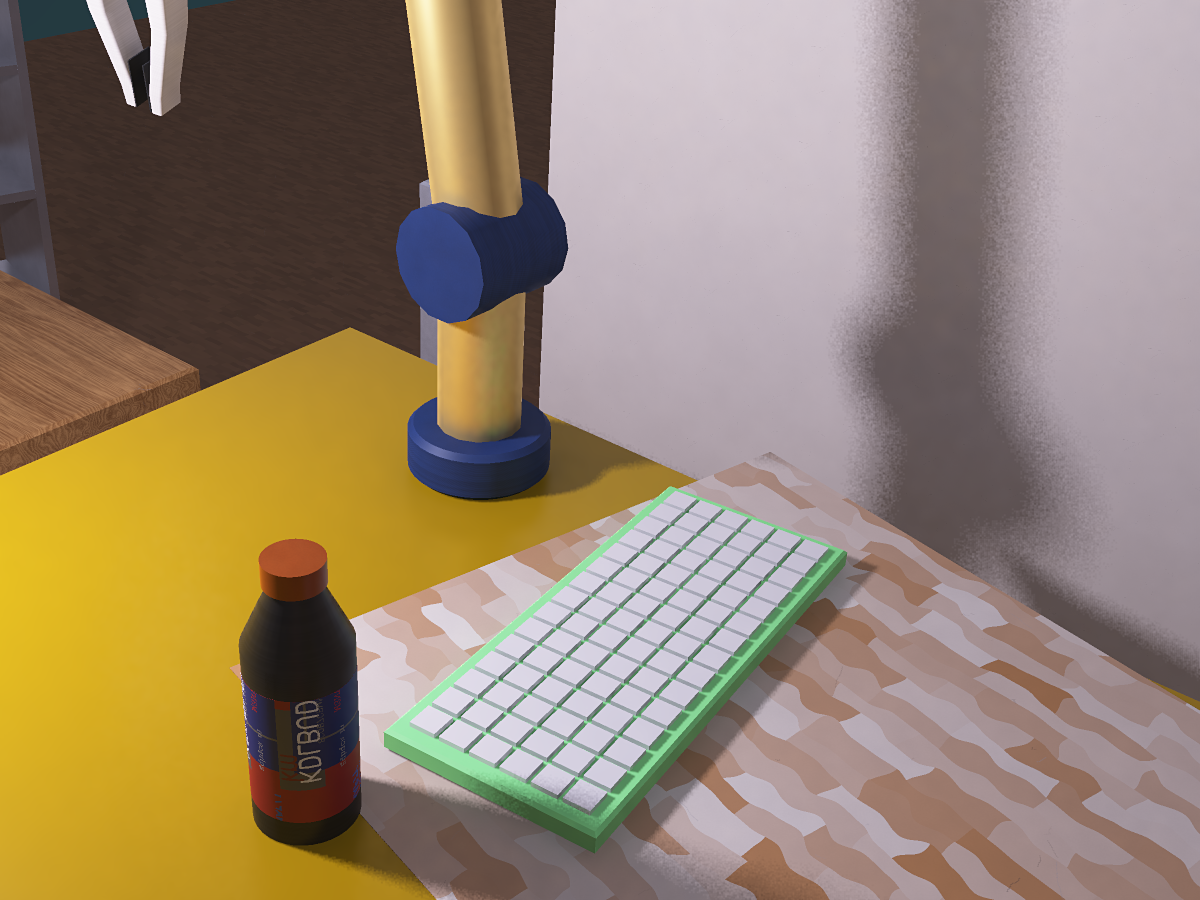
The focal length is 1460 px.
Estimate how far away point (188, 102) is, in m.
4.594
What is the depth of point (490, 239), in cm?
89.0
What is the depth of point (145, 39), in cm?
516.9
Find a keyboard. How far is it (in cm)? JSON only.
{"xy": [618, 665], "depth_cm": 80.8}
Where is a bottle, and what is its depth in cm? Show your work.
Pixel: (300, 700)
Endpoints: (242, 694), (357, 689)
Apparent size = sqrt((357 - 242)^2 + (694 - 689)^2) = 115 px
Real size ≈ 5.2 cm
Distance from the camera = focal length * real size / apparent size = 1460 * 5.2 / 115 = 66.0 cm
